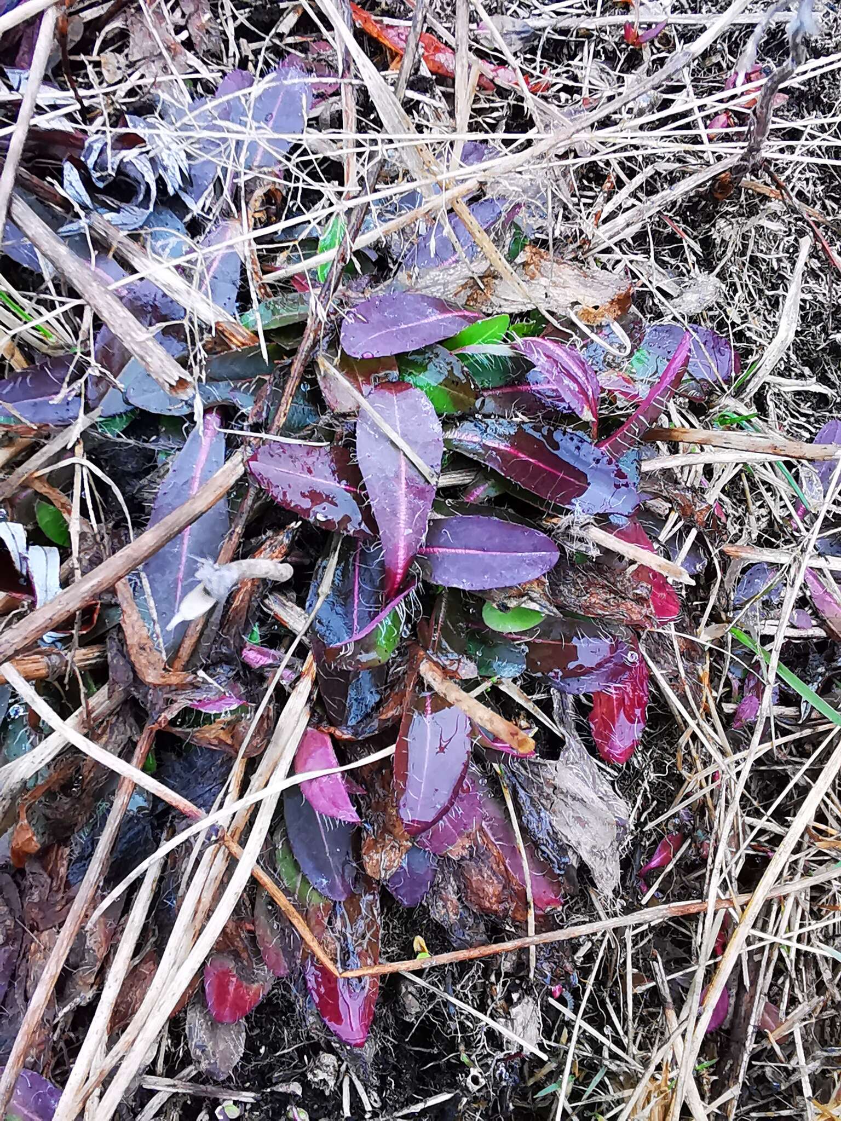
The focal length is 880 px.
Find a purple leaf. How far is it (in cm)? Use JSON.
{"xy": [195, 536], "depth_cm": 19.8}
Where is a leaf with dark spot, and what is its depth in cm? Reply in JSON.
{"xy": [399, 473], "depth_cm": 19.3}
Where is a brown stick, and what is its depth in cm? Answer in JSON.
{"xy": [101, 301], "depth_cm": 20.0}
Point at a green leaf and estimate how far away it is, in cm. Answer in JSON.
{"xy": [438, 379], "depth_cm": 20.9}
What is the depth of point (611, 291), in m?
0.225
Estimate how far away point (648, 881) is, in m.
0.267
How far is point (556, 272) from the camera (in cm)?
22.6
